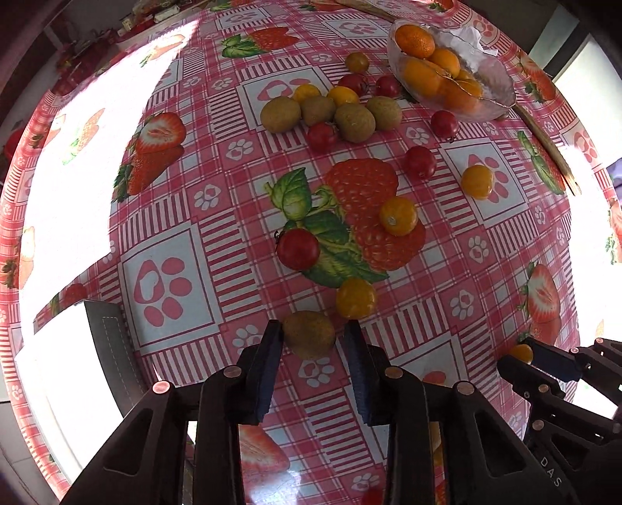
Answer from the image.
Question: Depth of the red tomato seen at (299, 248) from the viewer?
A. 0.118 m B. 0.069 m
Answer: A.

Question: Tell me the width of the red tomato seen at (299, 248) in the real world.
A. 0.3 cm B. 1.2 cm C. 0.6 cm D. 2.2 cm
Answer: D.

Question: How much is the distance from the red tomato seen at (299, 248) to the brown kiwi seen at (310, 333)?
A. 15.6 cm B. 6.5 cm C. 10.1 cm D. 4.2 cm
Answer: D.

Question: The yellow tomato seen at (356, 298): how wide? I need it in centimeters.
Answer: 2.0 cm

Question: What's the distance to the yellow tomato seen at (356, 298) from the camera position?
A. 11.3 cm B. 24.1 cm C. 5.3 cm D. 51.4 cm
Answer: A.

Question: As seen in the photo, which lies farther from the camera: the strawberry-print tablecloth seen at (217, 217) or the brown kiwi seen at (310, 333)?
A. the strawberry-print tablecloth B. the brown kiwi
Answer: A.

